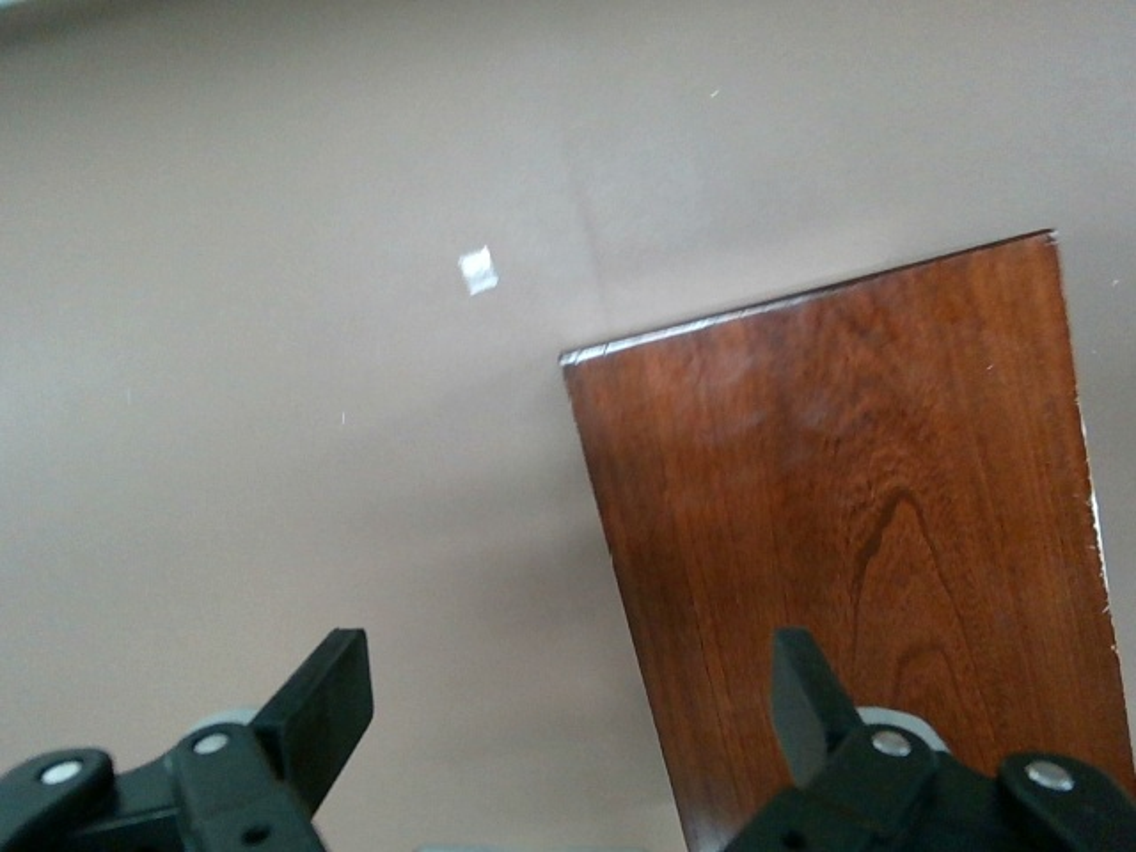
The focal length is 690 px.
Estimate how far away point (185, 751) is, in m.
0.110
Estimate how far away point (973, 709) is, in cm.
37.8
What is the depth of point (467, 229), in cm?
54.8
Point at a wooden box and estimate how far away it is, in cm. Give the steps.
Position in the image: (870, 551)
Endpoints: (619, 586), (1093, 512)
Size in the image = √((1093 - 619)² + (586 - 512)²) = 480 px
True size ≈ 25.3 cm
Depth = focal length · true size / size in the image = 690 · 25.3 / 480 = 36.4 cm
